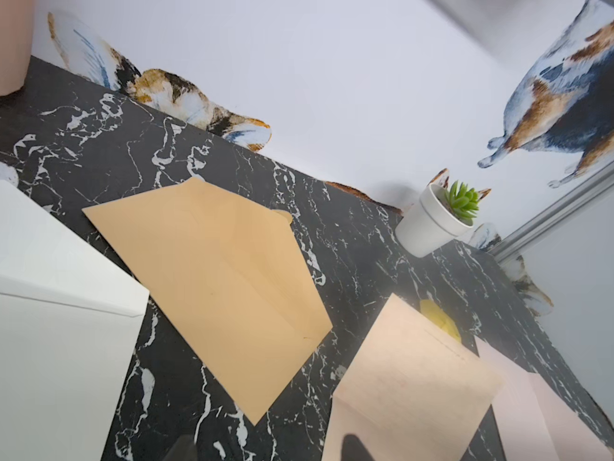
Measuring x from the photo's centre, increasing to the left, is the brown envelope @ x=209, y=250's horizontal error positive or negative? Positive
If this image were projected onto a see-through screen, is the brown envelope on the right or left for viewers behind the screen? Right
